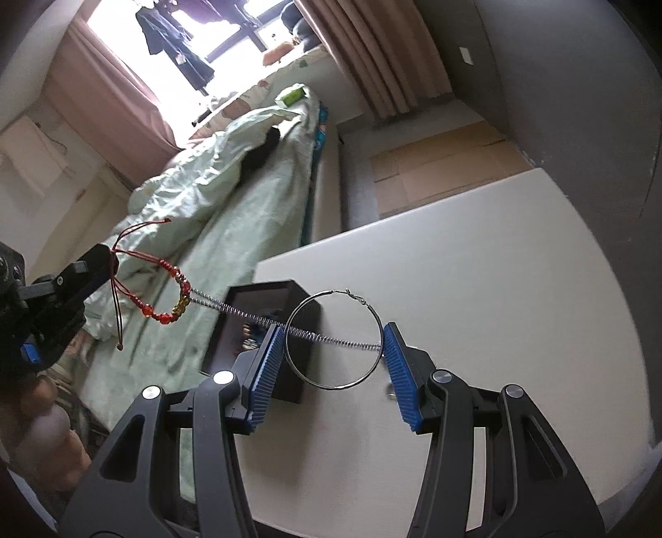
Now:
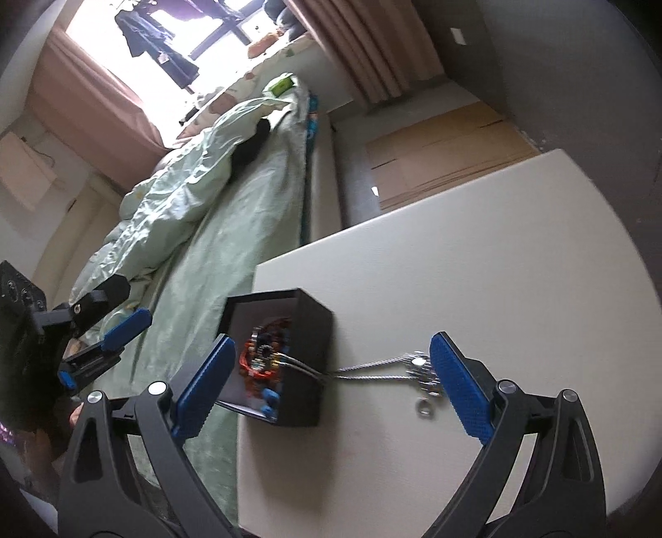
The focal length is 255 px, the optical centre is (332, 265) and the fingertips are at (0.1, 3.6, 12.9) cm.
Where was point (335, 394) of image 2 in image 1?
[317, 375]
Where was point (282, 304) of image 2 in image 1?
[276, 294]
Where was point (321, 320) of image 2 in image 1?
[309, 311]
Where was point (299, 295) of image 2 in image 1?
[291, 286]
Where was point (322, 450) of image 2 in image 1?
[301, 425]
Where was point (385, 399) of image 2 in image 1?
[359, 381]
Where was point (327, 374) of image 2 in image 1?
[310, 357]
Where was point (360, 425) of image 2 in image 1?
[336, 403]
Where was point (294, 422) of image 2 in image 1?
[279, 398]
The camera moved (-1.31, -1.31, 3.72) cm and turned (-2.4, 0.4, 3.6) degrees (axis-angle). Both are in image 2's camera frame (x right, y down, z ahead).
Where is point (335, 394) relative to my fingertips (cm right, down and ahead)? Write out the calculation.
In image 1: (317, 375)
Lens distortion: too large to triangulate
Estimated depth ≈ 20.6 cm
Right of the camera ≈ 0.3 cm
Down from the camera ≈ 11.4 cm
Offset = (right, down, depth) - fingertips = (0.3, 11.4, 20.6) - (0.1, 3.6, 12.9) = (0.2, 7.8, 7.7) cm
If I closed now, would that point be between the fingertips? no
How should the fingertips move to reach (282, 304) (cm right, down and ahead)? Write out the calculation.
In image 1: (276, 294)
Lens distortion: small
Corrected for the turn = (276, 294) rotated by (2.4, -0.4, -3.6) degrees = (276, 287)
Disparity in y = 287 - 304 = -17 px
Pixels from centre = 287 - 265 = 22 px
Depth = (focal length · move down - pixels from centre · move ahead) / disparity = (255 · (-1.31) - 22 · 3.72) / (-17) = (-334.05 - 81.84) / (-17) = -415.89 / (-17) = 24.5 cm
Right of the camera ≈ -4.9 cm
Down from the camera ≈ 3.9 cm
Offset = (right, down, depth) - fingertips = (-4.9, 3.9, 24.5) - (0.1, 3.6, 12.9) = (-5.0, 0.3, 11.6) cm
If I closed now, would that point be between the fingertips? no
